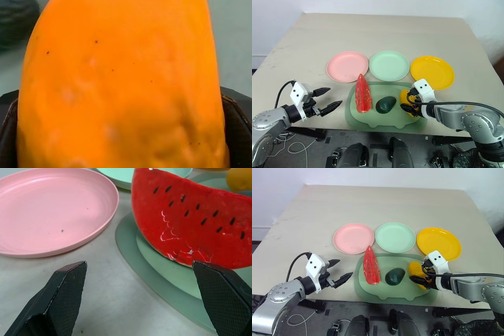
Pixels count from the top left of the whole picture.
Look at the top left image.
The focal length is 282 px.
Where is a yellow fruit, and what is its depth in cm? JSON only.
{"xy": [117, 82], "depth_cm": 6.1}
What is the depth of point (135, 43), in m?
0.06
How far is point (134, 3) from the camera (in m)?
0.07
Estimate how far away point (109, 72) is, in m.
0.06
